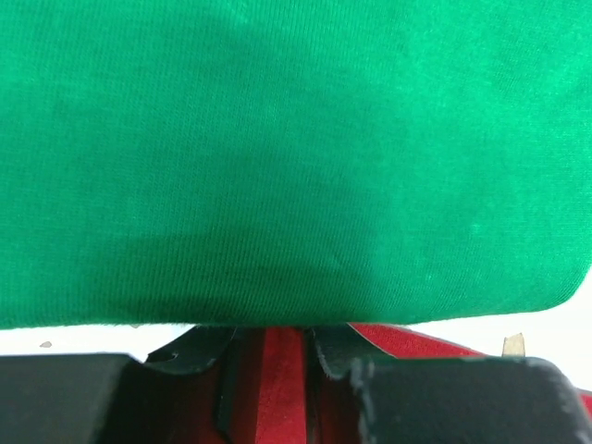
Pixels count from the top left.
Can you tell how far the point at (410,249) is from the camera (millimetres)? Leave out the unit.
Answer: 76
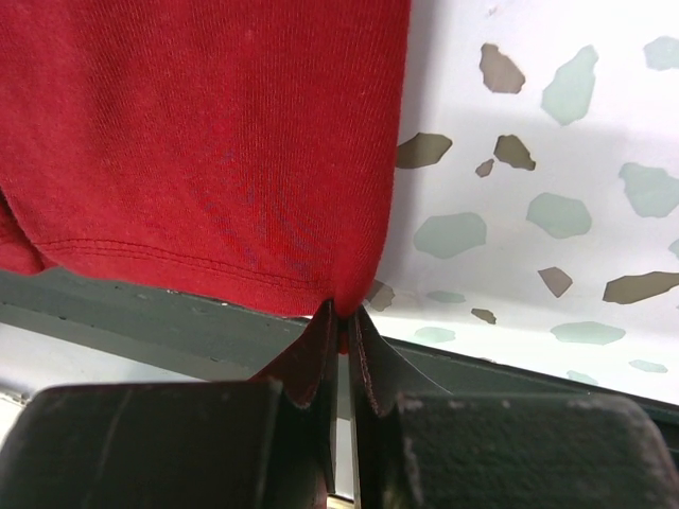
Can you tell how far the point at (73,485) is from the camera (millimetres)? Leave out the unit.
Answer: 29
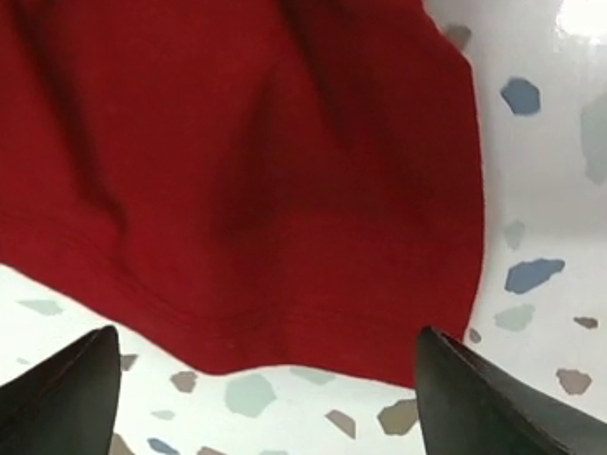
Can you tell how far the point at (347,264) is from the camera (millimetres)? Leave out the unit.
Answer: 184
